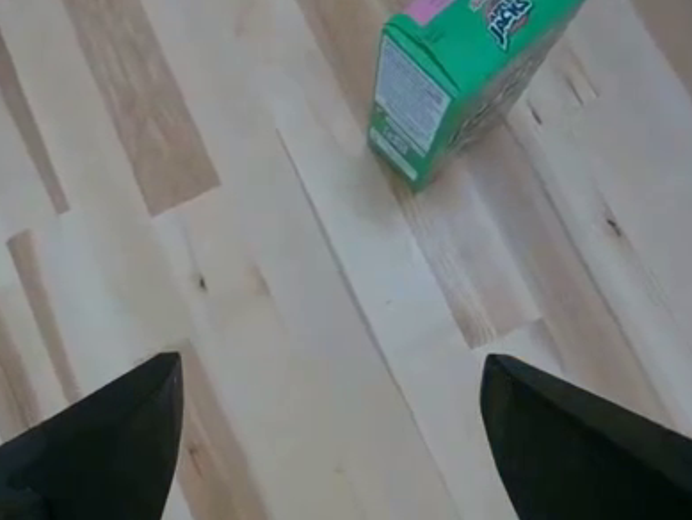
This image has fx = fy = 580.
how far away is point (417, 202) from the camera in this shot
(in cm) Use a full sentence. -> From the lens, point (417, 202) is about 33.9 cm away.
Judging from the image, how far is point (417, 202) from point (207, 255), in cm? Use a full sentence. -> The 3D distance between point (417, 202) and point (207, 255) comes to 12.6 cm.
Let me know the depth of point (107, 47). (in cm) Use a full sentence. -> The estimated depth of point (107, 47) from the camera is 35.2 cm.
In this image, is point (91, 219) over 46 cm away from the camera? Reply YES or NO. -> NO
